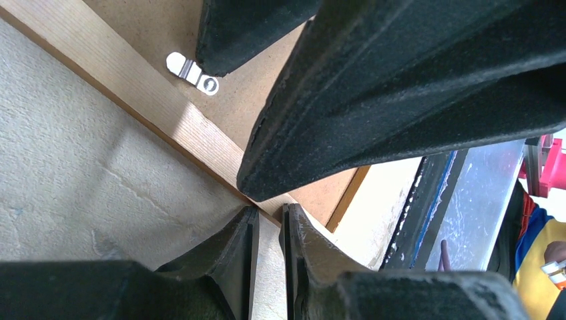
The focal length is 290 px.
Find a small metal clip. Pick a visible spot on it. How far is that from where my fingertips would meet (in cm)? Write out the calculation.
Where the fingertips would meet: at (272, 211), depth ≈ 14.8 cm
Small metal clip: at (181, 66), depth ≈ 10.4 cm
Forward = object depth − fingertip depth = 10.4 − 14.8 = -4.4 cm
Right of the fingertips ≈ -3.1 cm
Down from the fingertips ≈ -6.0 cm
Distance = √(forward² + right² + down²) = √((-4.4)² + (-3.1)² + (-6.0)²) = 8.1 cm
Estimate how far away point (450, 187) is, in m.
0.37
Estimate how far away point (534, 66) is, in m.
0.04
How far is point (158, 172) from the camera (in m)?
0.12
